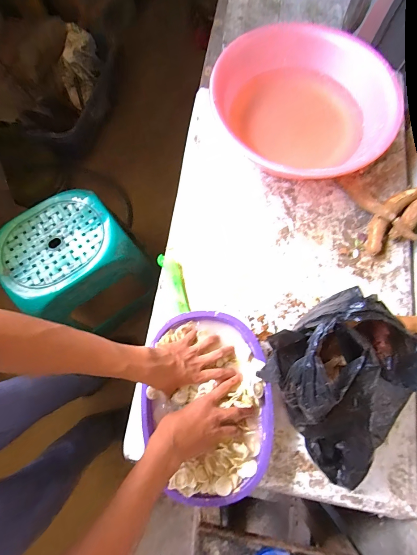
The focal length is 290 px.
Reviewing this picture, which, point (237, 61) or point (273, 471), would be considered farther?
point (237, 61)

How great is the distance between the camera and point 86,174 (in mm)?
1477

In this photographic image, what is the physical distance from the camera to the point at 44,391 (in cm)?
71.8

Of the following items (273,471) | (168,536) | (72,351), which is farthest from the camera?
(168,536)

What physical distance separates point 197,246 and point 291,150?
0.37 meters

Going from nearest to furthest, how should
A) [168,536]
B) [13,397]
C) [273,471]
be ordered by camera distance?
[273,471], [13,397], [168,536]

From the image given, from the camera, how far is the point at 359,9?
2.420ft

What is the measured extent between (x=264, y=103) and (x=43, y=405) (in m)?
0.97

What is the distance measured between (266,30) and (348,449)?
3.107 ft

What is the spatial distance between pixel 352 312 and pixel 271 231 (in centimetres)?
38.8

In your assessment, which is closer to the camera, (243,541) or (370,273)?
(243,541)

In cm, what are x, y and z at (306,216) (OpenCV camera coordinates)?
(23.3, -14.5, 67.8)

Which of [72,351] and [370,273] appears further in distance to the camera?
[370,273]

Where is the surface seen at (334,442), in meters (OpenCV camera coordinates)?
(0.209, 0.274, 0.475)

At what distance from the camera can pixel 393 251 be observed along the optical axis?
653 millimetres

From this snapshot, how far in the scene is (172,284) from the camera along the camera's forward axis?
24.66 inches

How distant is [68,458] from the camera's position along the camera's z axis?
0.77 meters

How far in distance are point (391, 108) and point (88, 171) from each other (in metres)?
1.35

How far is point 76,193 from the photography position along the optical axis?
786 mm

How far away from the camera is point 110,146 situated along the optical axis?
5.083 feet

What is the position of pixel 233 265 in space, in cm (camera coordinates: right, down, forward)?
(5.8, -2.7, 65.6)

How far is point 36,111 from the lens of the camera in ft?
4.33

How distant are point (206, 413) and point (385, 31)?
3.180 feet
